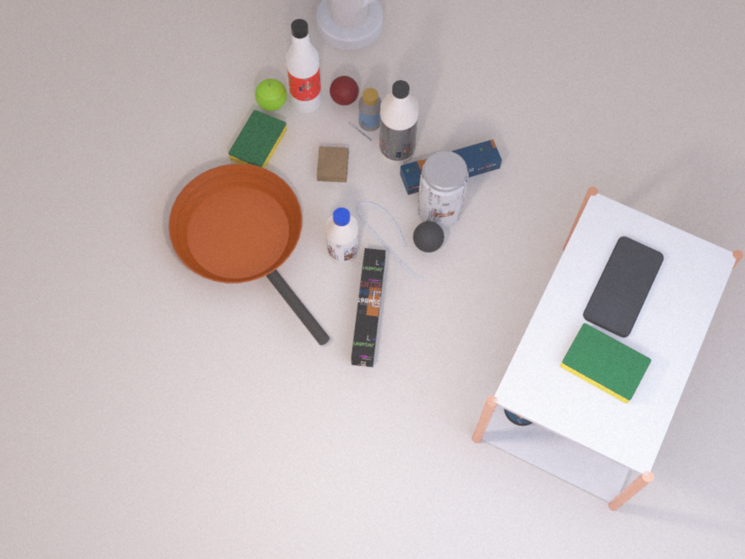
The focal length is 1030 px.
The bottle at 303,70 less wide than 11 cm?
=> yes
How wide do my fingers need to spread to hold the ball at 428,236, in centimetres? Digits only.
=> 5
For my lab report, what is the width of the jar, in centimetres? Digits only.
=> 8
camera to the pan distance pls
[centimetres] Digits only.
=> 188
